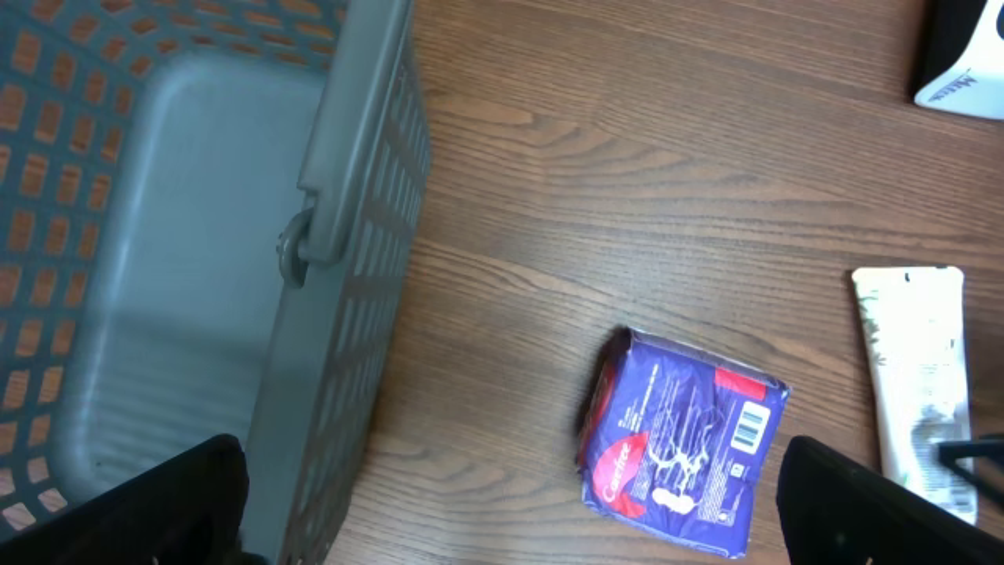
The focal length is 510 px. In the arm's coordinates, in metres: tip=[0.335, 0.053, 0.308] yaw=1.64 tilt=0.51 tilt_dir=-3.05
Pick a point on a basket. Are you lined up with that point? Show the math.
Basket: at (187, 283)
Going straight down, the gripper lands at: (507, 346)
Offset right in the picture ≈ -0.262 m
Offset up in the picture ≈ 0.048 m
Picture right, in the arm's axes = (cos(yaw), sin(yaw)) = (cos(1.64), sin(1.64)) = (-0.069, 0.998)
Picture up, in the arm's axes = (-sin(yaw), cos(yaw)) = (-0.998, -0.069)
Move = offset right × picture right + offset up × picture up = -0.262 × (-0.069, 0.998) + 0.048 × (-0.998, -0.069) = (-0.030, -0.265) m
Target = tip + move = (0.335, 0.053) + (-0.030, -0.265) = (0.305, -0.212) m
Length of the move = √((-0.030)² + (-0.265)²) = 0.267 m
Lined up (within 0.02 m)? 0.267 ≥ 0.02, so no
